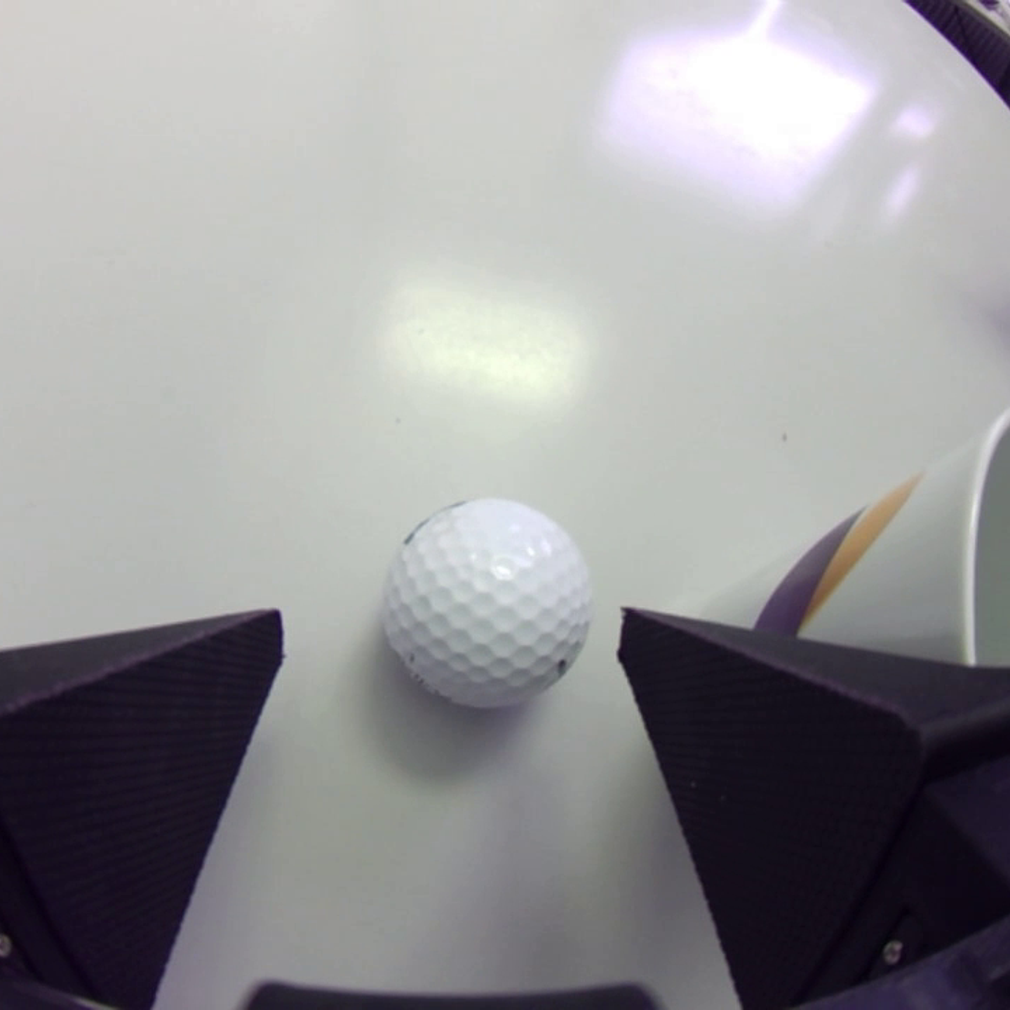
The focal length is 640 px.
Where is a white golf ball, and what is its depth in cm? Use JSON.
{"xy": [487, 602], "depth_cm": 10.4}
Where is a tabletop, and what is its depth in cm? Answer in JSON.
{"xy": [138, 352], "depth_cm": 16.4}
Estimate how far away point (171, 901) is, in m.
0.07
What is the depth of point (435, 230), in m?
0.19
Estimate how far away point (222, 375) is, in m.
0.17
